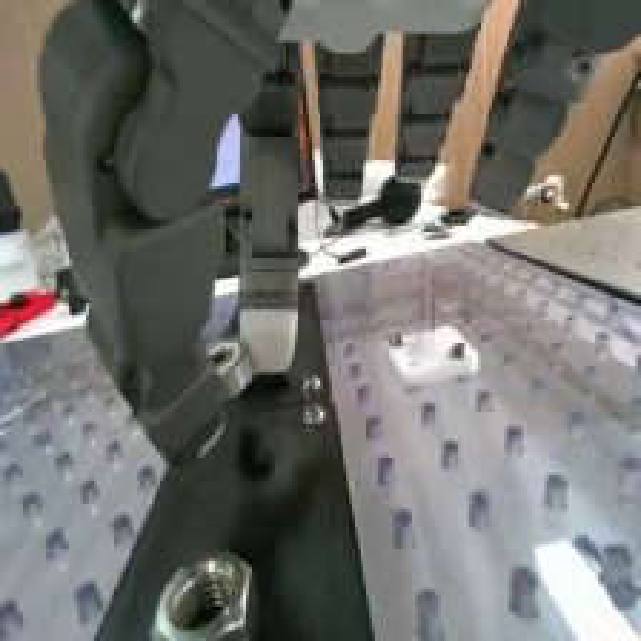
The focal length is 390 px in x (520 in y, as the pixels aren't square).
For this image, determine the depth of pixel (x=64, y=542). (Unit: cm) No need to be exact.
14 centimeters.
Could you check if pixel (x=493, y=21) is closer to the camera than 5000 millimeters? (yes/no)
Yes.
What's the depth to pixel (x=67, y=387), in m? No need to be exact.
0.27 meters.
